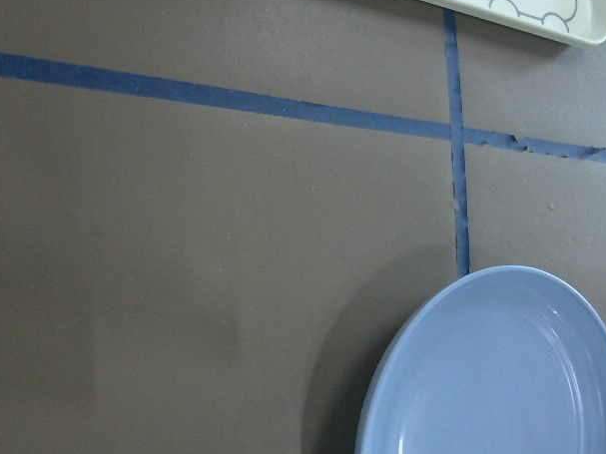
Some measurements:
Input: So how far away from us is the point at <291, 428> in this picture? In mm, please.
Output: I'd estimate 222 mm.
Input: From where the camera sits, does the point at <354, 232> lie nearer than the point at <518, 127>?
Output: yes
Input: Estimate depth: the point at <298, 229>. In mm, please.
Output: It's about 233 mm away.
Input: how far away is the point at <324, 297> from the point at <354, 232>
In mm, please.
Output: Best guess: 38 mm.
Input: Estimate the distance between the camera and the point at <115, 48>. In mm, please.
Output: The point at <115, 48> sits about 204 mm away.
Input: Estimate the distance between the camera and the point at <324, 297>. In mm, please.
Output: About 236 mm.
